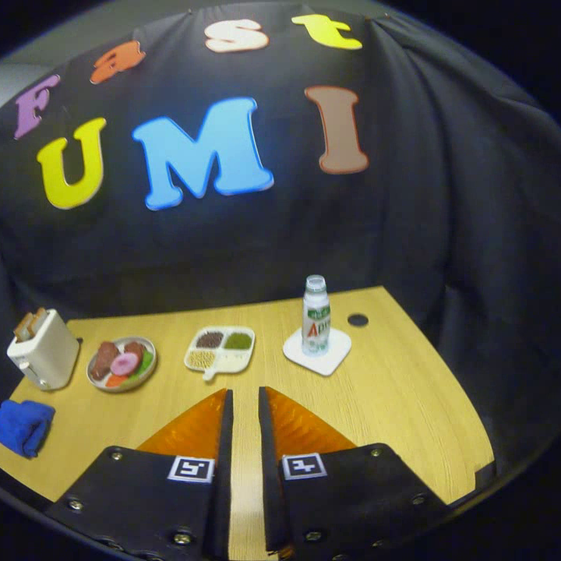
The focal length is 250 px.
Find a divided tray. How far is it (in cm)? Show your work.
Pixel: (220, 351)
Endpoints: (186, 353), (252, 353)
Apparent span = 252 - 186 = 66 px
True span ≈ 15.2 cm
Depth = focal length × true span / apparent span = 250 × 15.2 / 66 = 57.6 cm
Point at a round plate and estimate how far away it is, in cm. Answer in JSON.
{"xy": [122, 364], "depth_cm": 49.9}
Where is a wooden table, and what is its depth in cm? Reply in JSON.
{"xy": [403, 397], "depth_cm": 36.2}
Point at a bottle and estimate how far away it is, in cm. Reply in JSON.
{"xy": [315, 315], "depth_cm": 45.5}
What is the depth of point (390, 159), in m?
0.53
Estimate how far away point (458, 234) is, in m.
0.55
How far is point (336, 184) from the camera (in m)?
0.58
